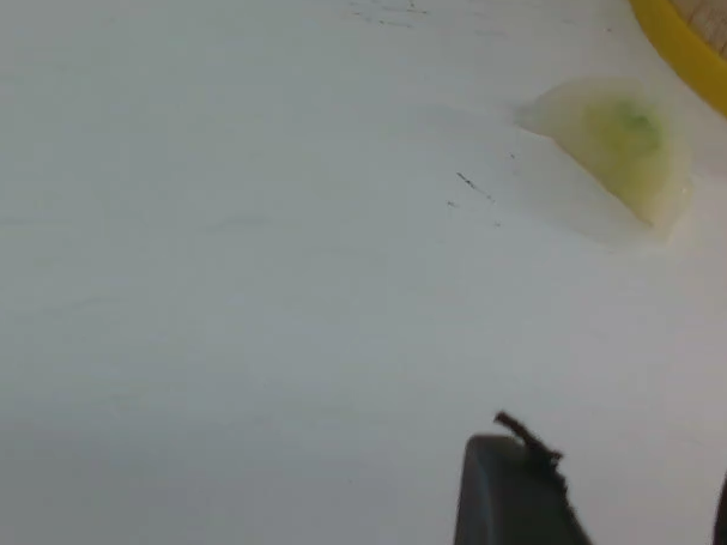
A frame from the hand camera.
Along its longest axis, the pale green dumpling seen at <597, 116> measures 0.06 m.
